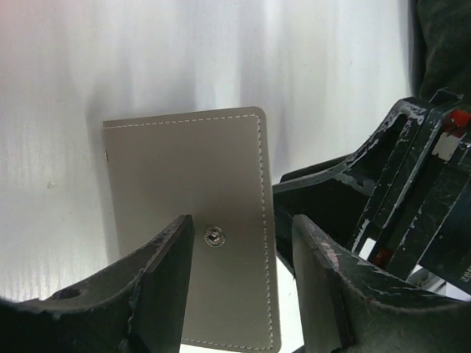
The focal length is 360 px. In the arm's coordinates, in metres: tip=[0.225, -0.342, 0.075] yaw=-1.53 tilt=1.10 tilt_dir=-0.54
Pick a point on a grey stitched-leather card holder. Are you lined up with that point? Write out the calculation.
Grey stitched-leather card holder: at (187, 159)
Spot straight below the gripper: (241, 223)
Offset right in the picture: about -0.018 m
Offset up in the picture: about 0.027 m
Picture right, in the arm's axes = (cos(yaw), sin(yaw)) = (cos(-1.53), sin(-1.53)) = (0.041, -0.999)
Picture up, in the arm's axes = (-sin(yaw), cos(yaw)) = (0.999, 0.041)
Move = offset right * picture right + offset up * picture up = -0.018 * (0.041, -0.999) + 0.027 * (0.999, 0.041) = (0.026, 0.019) m
Goal = tip + move = (0.225, -0.342) + (0.026, 0.019) = (0.251, -0.323) m
Length of the move = sqrt(0.026^2 + 0.019^2) = 0.032 m
Lined up (within 0.02 m)? 0.032 >= 0.02, so no
